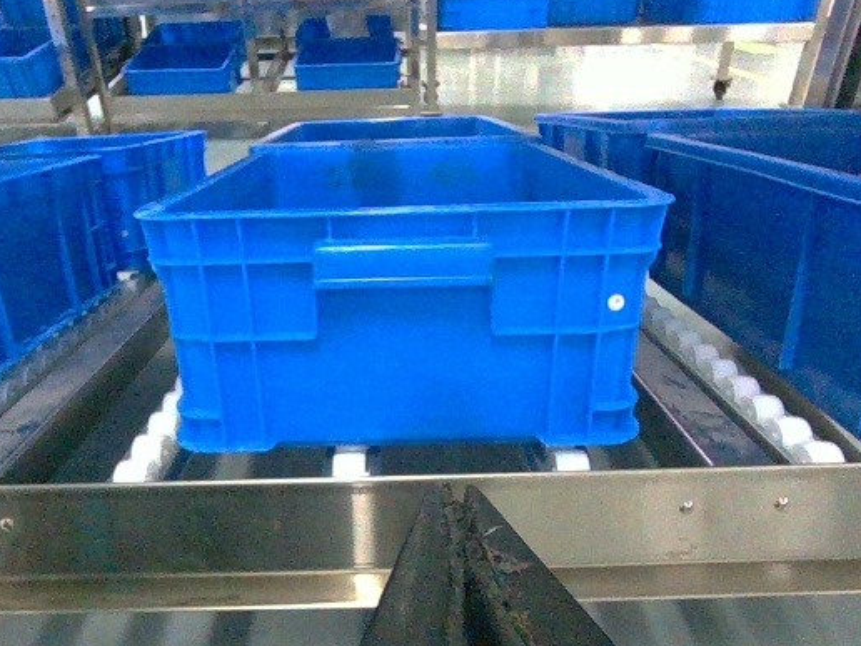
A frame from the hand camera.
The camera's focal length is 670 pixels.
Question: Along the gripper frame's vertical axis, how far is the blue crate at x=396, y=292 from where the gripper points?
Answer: 9.4 centimeters down

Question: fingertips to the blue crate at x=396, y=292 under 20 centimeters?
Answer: no

